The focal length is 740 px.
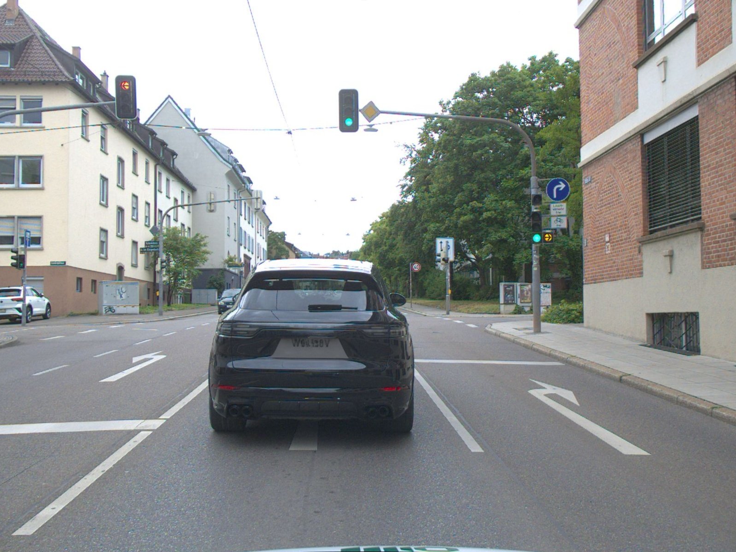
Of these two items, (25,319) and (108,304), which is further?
(108,304)

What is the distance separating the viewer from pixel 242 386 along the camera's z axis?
652 cm

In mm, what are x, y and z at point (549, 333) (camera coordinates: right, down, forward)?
(4608, 1385, 18858)

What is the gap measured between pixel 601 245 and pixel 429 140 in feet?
96.2

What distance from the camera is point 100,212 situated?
41.5m

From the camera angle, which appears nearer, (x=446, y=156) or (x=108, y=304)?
(x=108, y=304)

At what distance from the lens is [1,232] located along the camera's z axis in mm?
36654

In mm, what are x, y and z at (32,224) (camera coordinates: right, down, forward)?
(-16658, -2438, 36759)

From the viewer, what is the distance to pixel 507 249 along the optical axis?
41266mm

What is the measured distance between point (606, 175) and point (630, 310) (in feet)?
11.5

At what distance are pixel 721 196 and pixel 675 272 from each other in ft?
7.08

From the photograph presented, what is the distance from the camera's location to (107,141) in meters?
43.2

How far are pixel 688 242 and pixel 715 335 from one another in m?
1.91

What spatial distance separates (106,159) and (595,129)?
31.7 meters

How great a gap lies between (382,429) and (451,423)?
3.51 ft

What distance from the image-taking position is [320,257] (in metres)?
7.78

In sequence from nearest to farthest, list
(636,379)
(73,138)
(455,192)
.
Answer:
(636,379) → (73,138) → (455,192)

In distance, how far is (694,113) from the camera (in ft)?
46.0

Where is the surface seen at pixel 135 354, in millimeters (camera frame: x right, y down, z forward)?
(-4851, 1566, 15485)

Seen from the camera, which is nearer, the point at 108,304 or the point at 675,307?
the point at 675,307

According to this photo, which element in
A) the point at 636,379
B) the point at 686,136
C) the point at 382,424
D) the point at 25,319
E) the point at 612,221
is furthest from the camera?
the point at 25,319

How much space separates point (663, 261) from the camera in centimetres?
1524

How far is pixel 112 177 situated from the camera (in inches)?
1723
